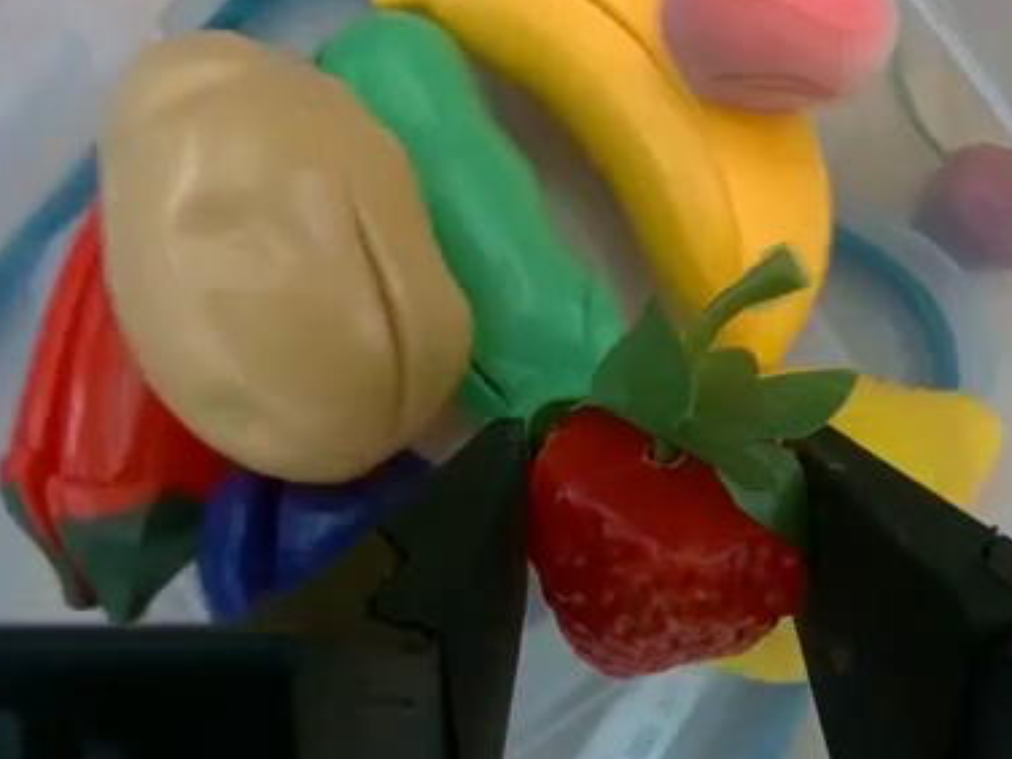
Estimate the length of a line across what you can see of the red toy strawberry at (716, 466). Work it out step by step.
True size ~ 3.3 cm
Opposite edges: (531, 544), (822, 423)
Apparent size = sqrt((822 - 531)**2 + (544 - 423)**2) = 315 px
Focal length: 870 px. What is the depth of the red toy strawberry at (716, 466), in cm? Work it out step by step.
Depth = focal length * true size / apparent size = 870 * 3.3 / 315 = 9.1 cm
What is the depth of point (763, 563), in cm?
8.2
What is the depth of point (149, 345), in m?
0.100
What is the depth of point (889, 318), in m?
0.172
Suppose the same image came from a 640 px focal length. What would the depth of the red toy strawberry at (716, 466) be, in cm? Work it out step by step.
Depth = focal length * true size / apparent size = 640 * 3.3 / 315 = 6.7 cm
